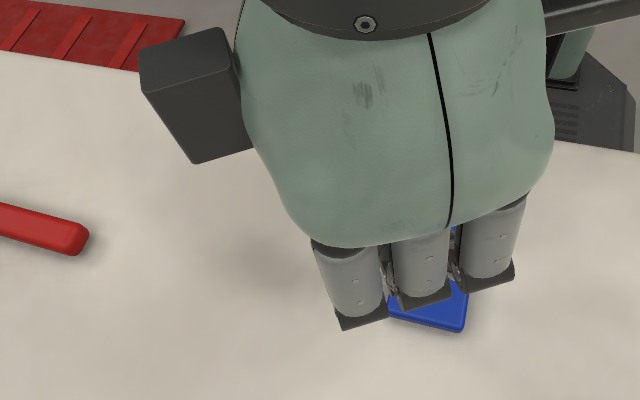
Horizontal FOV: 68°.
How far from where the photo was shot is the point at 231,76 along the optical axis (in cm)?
10.7

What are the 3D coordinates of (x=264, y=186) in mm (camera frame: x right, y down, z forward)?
(-39, -9, 334)

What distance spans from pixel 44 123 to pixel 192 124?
34.1cm

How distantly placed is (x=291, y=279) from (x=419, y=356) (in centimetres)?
8.9

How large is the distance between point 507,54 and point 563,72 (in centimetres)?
106.5

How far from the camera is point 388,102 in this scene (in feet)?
0.292

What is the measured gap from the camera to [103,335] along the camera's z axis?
300 mm

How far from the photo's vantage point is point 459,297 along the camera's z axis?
0.877 ft

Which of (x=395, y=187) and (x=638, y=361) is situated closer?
(x=395, y=187)

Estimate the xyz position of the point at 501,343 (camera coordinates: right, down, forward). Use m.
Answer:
(0.100, 0.079, 0.264)

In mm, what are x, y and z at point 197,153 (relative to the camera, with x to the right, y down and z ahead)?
(-33, -12, 127)

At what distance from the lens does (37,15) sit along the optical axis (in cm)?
180.8

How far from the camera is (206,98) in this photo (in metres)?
0.111

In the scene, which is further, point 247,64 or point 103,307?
point 103,307

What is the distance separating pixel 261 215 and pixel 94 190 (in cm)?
13.2

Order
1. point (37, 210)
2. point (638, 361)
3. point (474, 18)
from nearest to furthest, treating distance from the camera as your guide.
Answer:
point (474, 18), point (638, 361), point (37, 210)

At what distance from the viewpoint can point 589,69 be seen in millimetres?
1054

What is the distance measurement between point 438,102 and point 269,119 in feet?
0.126

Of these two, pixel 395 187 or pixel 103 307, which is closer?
pixel 395 187

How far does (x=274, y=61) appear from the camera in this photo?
0.098 meters

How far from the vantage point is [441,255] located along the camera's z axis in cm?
14.5

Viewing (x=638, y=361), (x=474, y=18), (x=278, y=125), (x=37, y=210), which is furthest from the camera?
(x=37, y=210)
